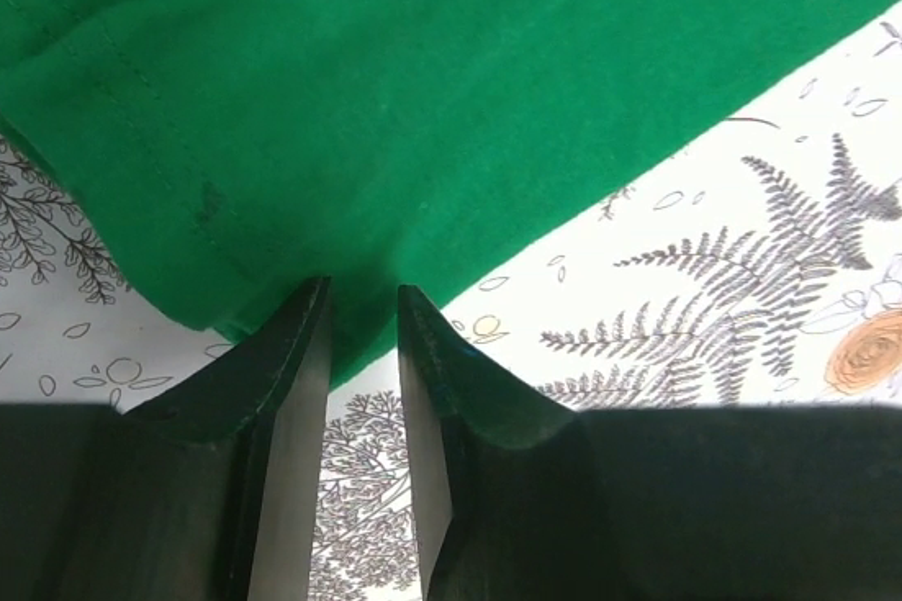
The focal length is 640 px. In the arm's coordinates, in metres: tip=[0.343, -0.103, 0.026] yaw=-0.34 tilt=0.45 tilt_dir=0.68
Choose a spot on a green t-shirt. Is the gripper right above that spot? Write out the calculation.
Green t-shirt: pixel (351, 49)
Spot straight below the gripper: (358, 285)
Error right in the picture ~ -0.002 m
Error up in the picture ~ 0.057 m
Picture right, in the arm's axes = (cos(yaw), sin(yaw)) = (cos(-0.34), sin(-0.34)) = (0.943, -0.333)
Picture up, in the arm's axes = (-sin(yaw), cos(yaw)) = (0.333, 0.943)
Move = error right * picture right + error up * picture up = -0.002 * (0.943, -0.333) + 0.057 * (0.333, 0.943) = (0.017, 0.054) m
New position = tip + move = (0.343, -0.103) + (0.017, 0.054) = (0.360, -0.049) m
Length of the move = sqrt(0.017**2 + 0.054**2) = 0.057 m
Lined up (within 0.02 m)? 0.057 >= 0.02, so no
